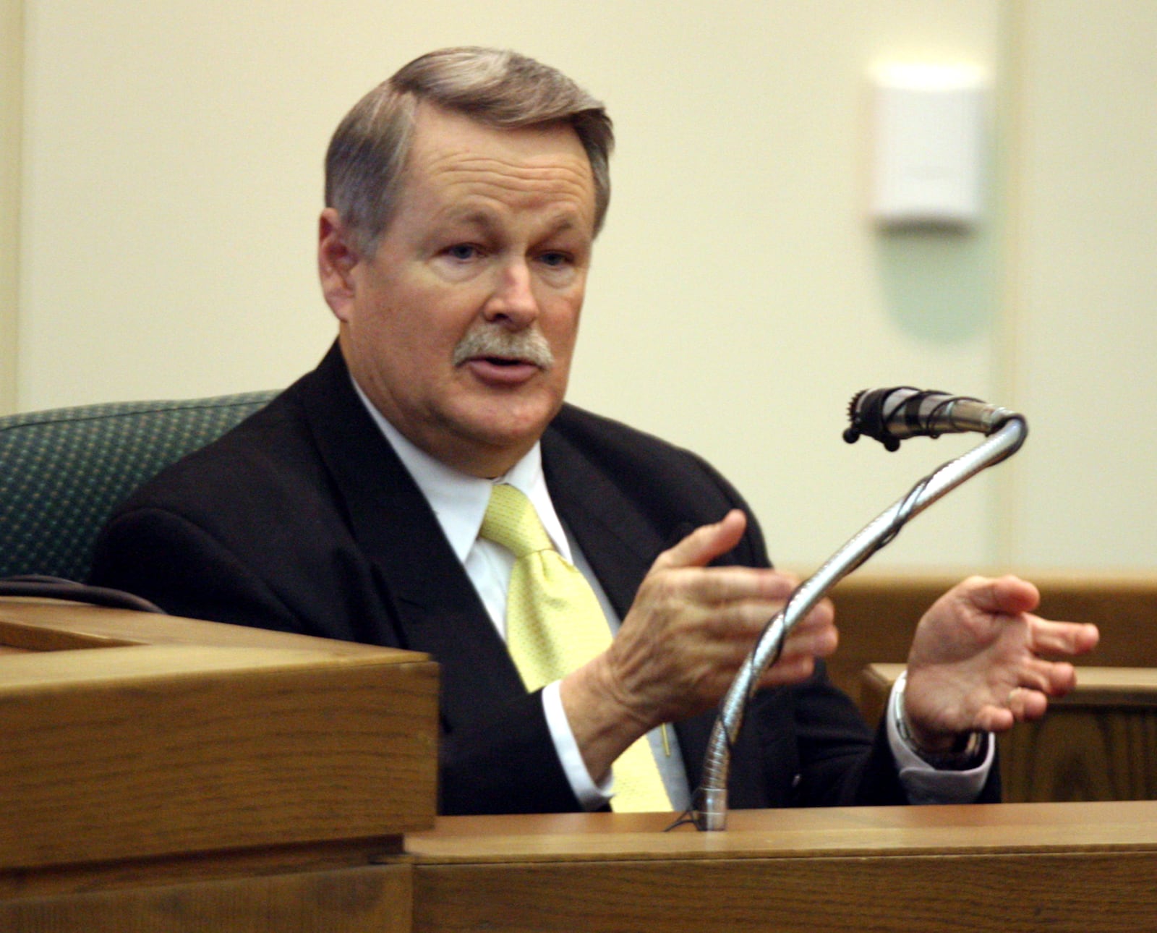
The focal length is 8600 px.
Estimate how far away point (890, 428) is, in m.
4.649
